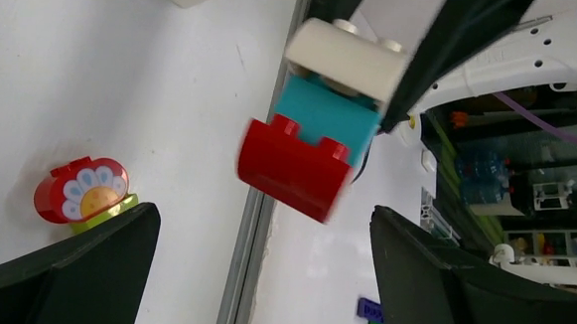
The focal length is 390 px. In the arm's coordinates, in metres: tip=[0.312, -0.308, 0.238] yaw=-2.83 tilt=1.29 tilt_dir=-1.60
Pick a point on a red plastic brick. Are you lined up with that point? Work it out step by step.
Red plastic brick: pixel (299, 173)
Where the gripper would land, going straight down: (41, 239)
Gap right in the picture ≈ -0.024 m (as if seen from straight overhead; perspective puts the point's pixel right of the landing spot)
Gap up in the picture ≈ 0.006 m
Picture right, in the arm's axes = (cos(yaw), sin(yaw)) = (cos(-2.83), sin(-2.83)) = (-0.952, -0.307)
Picture up, in the arm's axes = (-sin(yaw), cos(yaw)) = (0.307, -0.952)
Move = gap right × picture right + gap up × picture up = -0.024 × (-0.952, -0.307) + 0.006 × (0.307, -0.952) = (0.025, 0.002) m
New position = tip + move = (0.312, -0.308) + (0.025, 0.002) = (0.337, -0.306) m
Distance to move = √(0.025² + 0.002²) = 0.025 m
Lined up (within 0.02 m)? 0.025 ≥ 0.02, so no
